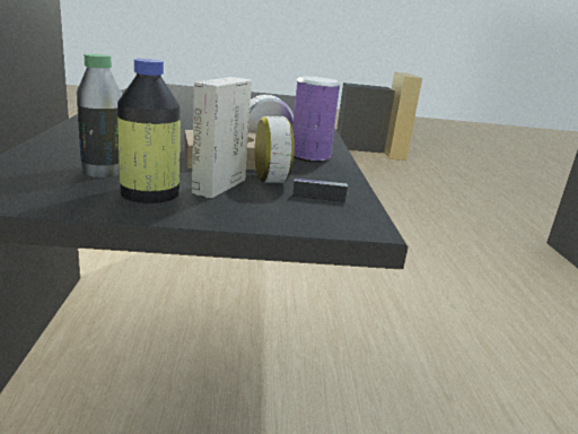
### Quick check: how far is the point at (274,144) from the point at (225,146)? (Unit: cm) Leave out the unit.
6.2

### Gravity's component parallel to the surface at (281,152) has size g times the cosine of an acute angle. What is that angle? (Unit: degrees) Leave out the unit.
12

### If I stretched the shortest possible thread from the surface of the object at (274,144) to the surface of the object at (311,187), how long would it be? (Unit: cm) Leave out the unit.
1.4

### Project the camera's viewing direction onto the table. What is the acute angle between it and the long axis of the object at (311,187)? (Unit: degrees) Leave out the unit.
90

